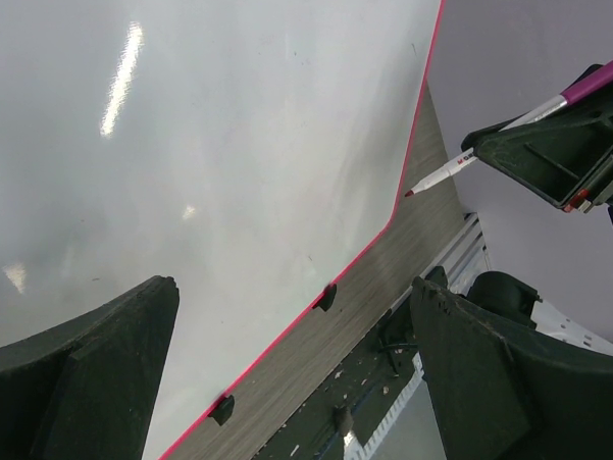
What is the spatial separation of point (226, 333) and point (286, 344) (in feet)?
0.43

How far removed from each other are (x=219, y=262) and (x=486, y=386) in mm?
172

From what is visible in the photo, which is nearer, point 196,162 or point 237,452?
point 196,162

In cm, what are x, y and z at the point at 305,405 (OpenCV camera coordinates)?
(-0.1, 18.0, 40.7)

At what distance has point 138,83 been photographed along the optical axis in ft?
0.47

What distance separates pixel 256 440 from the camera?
35.7 centimetres

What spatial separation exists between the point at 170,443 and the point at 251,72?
246 mm

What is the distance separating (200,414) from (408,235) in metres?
0.40

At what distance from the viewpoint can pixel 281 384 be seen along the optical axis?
38.6 cm

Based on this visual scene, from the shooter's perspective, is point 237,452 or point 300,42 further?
point 237,452

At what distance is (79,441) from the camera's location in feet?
0.27

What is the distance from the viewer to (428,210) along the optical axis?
2.138ft

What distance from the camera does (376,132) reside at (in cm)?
35.1

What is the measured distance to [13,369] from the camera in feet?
0.21

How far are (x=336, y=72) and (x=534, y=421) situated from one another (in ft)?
0.76

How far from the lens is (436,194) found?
0.68 meters

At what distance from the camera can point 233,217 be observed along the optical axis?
22.7 centimetres

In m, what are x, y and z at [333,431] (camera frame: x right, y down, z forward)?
(0.029, 0.220, 0.431)

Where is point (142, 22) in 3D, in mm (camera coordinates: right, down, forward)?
(-56, -70, 135)

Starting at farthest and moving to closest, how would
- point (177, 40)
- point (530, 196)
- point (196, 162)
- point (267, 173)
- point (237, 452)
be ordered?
point (530, 196) → point (237, 452) → point (267, 173) → point (196, 162) → point (177, 40)

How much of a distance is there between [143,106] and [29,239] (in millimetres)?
62

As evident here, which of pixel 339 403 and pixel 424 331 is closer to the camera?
pixel 424 331

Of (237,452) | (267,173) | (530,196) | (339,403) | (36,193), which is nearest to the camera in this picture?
(36,193)
